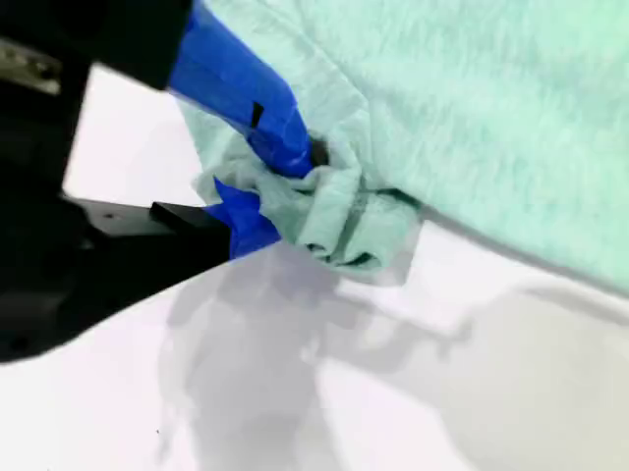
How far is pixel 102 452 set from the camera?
5.18 inches

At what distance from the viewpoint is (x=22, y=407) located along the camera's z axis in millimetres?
154
